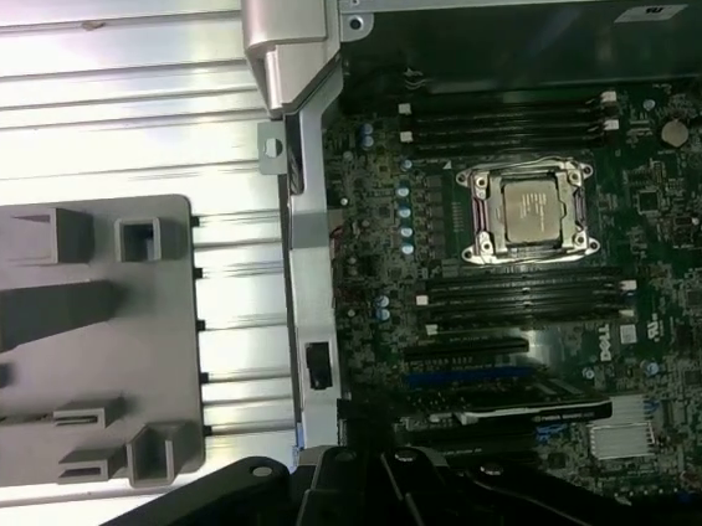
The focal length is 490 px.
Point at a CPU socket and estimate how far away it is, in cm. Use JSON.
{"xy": [528, 204], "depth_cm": 35.4}
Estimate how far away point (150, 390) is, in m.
0.364
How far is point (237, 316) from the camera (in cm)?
37.3
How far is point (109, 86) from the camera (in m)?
0.378
